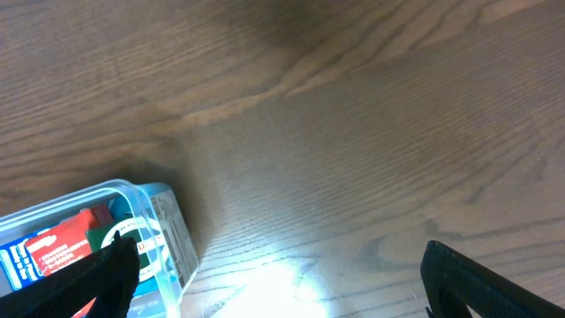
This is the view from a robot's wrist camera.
**I want to know how far the container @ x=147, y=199 is from the camera. Report lengths in centimeters.**
24.4 cm.

**What is the lateral distance, with direction, from the gripper tips to the container (centimeters)?**
11.4 cm left.

